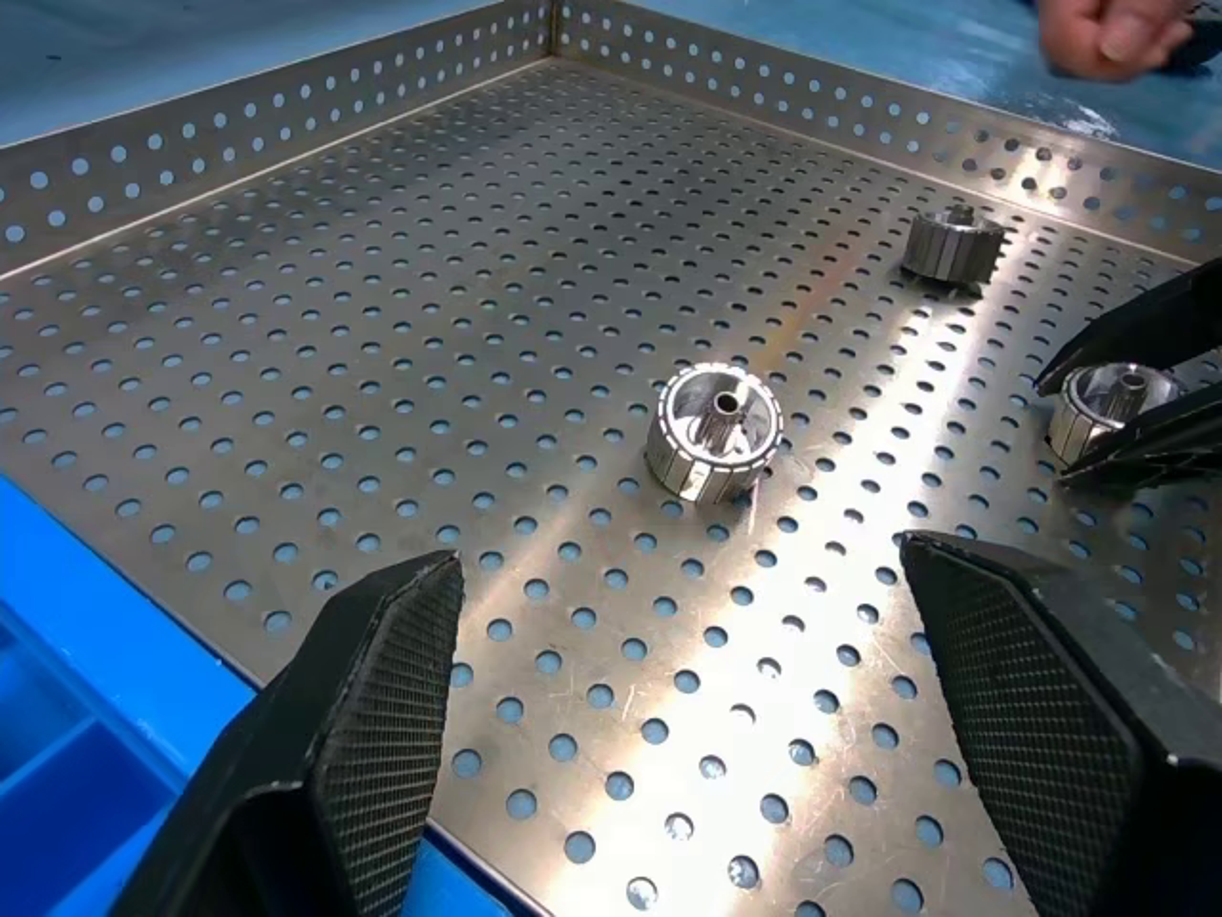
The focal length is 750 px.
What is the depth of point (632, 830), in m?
0.179
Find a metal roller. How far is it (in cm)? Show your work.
Position in the image: (715, 434)
Edges: (694, 501), (736, 367)
Size in the image = √((736 − 694)² + (501 − 367)²) = 140 px
Physical size ≈ 4.6 cm
Distance = focal length × physical size ÷ size in the image = 750 × 4.6 ÷ 140 = 24.6 cm
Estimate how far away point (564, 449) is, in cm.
26.6
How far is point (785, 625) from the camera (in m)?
0.223
